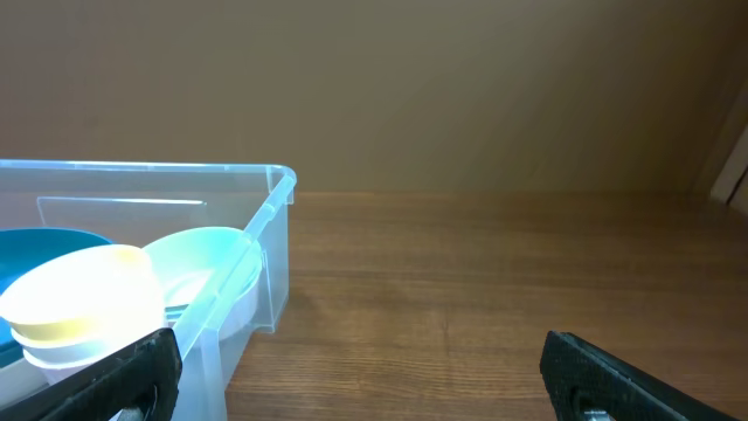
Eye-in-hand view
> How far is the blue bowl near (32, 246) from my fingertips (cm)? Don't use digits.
Forty-five centimetres
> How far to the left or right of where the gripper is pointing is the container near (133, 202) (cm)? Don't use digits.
Left: twenty-five centimetres
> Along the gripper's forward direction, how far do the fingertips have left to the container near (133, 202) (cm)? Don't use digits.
Twenty-eight centimetres
